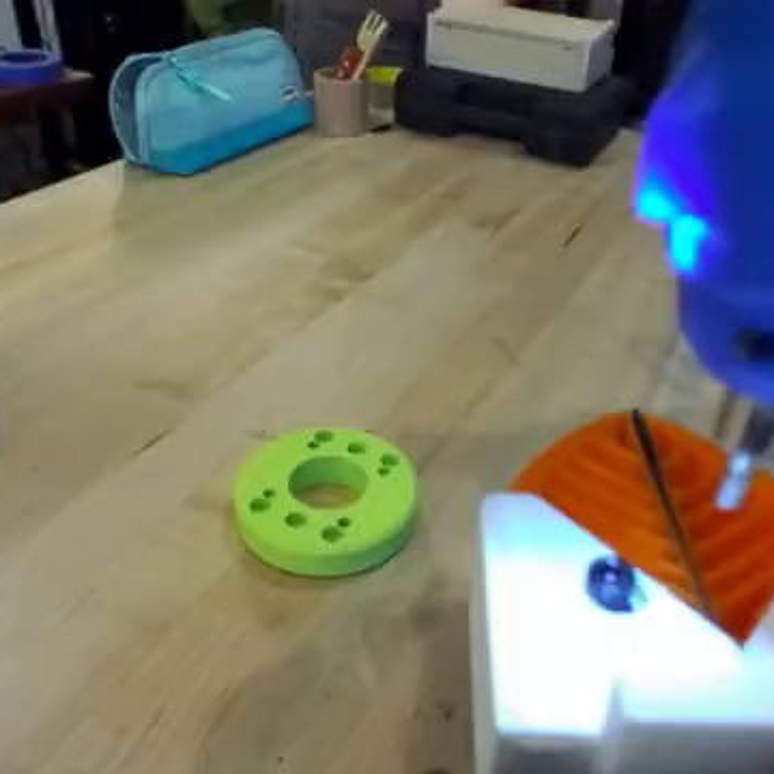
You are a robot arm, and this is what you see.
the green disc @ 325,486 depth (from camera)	398 millimeters
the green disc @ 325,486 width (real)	85 millimeters
